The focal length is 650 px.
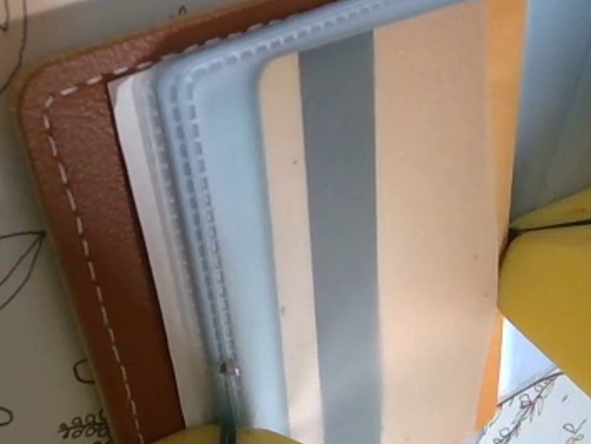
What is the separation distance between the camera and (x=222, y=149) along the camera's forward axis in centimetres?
7.3

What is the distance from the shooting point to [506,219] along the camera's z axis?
12.1 centimetres

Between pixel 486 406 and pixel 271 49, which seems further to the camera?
pixel 486 406

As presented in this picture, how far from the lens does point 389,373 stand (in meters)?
0.108

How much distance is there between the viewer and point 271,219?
81mm

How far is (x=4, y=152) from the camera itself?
0.209 ft

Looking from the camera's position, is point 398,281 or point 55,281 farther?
point 398,281

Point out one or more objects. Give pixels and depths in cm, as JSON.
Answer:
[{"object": "card holder", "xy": [102, 274], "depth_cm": 7.2}, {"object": "orange-tan card", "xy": [416, 207], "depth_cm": 9.9}]

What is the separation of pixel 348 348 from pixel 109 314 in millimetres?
39

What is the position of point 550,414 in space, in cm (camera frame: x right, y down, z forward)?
(7.2, 5.5, 19.6)

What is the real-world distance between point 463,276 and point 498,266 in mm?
14

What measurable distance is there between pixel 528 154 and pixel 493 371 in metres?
0.043

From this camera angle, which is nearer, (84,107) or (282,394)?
(84,107)

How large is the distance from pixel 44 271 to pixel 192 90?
0.086 feet

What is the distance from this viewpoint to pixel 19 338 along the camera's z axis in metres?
0.070

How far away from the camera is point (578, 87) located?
127mm

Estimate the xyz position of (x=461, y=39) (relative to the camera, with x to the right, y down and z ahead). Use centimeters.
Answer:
(2.3, -2.6, 9.5)

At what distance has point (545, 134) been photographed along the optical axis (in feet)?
0.410
